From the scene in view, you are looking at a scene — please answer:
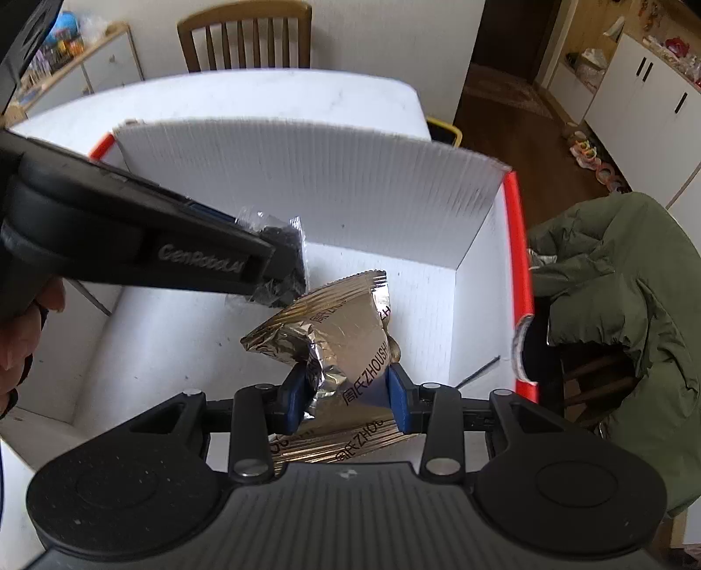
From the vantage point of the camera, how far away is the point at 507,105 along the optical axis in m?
1.87

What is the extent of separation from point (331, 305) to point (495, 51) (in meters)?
2.93

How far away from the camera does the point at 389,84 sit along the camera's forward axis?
0.41m

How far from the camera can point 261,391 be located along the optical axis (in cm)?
9.4

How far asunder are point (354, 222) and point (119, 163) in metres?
0.19

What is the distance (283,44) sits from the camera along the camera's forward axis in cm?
82.3

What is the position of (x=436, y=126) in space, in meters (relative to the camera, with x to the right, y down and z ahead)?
(0.347, -0.647, 1.131)

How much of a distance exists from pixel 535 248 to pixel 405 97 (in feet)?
1.28

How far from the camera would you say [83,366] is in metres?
0.19

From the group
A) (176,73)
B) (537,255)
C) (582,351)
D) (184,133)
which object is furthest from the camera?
(176,73)

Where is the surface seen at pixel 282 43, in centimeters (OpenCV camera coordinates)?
(-21.4, -81.8, 83.3)

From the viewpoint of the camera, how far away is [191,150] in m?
0.19

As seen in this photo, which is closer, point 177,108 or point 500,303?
point 500,303

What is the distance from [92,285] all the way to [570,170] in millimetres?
2200

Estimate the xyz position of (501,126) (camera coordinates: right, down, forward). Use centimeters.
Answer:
(96.9, -105.0, 170.7)

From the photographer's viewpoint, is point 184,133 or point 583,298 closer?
point 184,133

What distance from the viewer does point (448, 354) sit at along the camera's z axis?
0.730ft

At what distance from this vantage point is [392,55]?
3.068 feet

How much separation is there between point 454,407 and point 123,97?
0.67 metres

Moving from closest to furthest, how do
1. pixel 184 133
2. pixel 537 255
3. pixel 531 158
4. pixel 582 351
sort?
pixel 184 133
pixel 582 351
pixel 537 255
pixel 531 158

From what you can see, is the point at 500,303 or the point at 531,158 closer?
the point at 500,303

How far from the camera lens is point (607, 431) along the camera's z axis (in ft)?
1.14

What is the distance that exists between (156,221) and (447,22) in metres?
1.21
